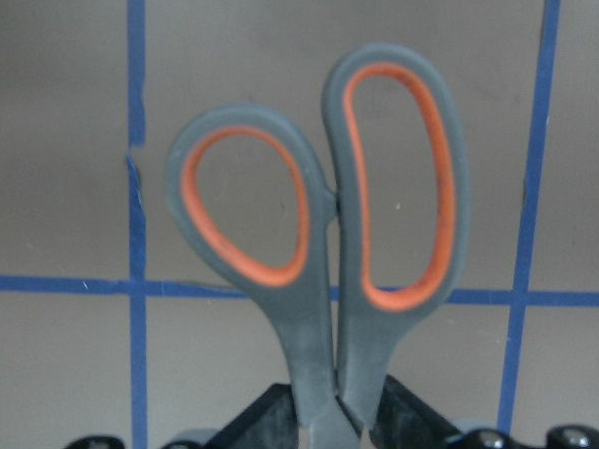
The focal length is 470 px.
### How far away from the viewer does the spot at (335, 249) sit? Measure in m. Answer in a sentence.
The range from the camera to the spot at (335, 249) is 0.291 m.

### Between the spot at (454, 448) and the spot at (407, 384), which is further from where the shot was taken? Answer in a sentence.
Of the spot at (407, 384) and the spot at (454, 448), the more distant from the viewpoint is the spot at (407, 384).

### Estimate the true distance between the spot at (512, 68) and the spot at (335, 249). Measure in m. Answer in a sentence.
The vector from the spot at (512, 68) to the spot at (335, 249) has a length of 0.150 m.

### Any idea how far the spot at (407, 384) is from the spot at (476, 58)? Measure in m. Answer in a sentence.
The direct distance between the spot at (407, 384) and the spot at (476, 58) works out to 0.205 m.

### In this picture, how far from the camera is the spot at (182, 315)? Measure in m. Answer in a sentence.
Measured from the camera, the spot at (182, 315) is 0.288 m away.

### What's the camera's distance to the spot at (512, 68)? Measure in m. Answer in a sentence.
The z-distance from the camera to the spot at (512, 68) is 0.277 m.

